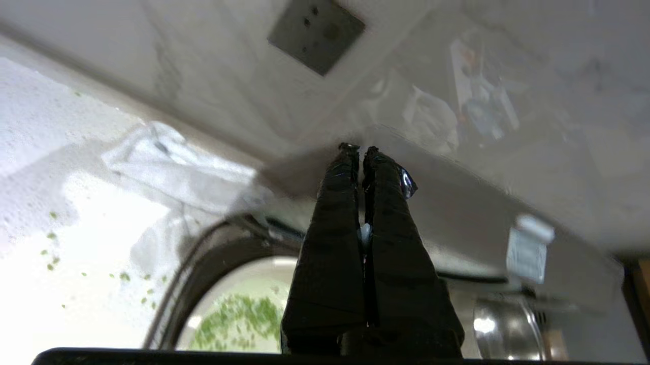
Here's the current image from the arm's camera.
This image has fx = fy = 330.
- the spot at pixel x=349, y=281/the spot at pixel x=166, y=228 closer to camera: The spot at pixel x=349, y=281.
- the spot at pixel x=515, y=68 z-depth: 39cm.
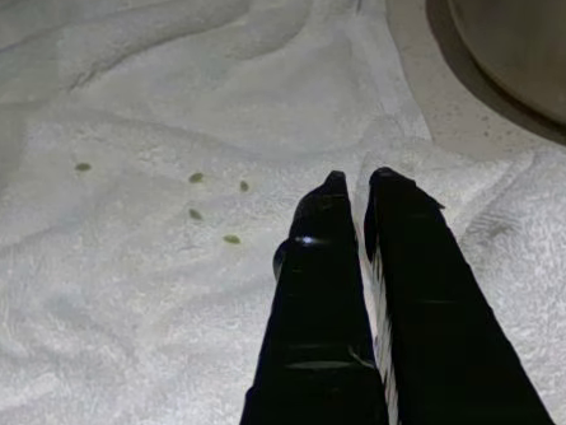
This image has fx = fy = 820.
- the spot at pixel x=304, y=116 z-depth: 47cm.
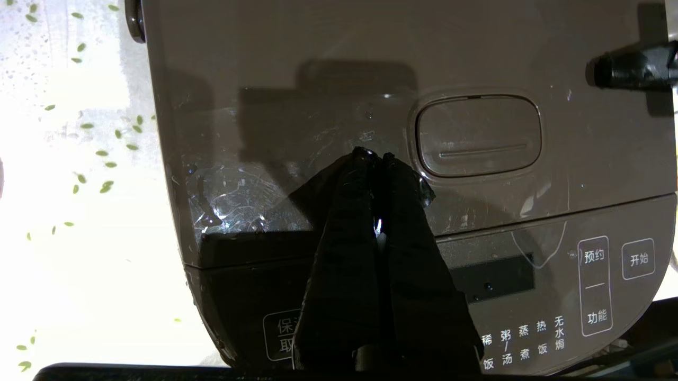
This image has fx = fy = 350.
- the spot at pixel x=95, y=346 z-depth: 25cm.
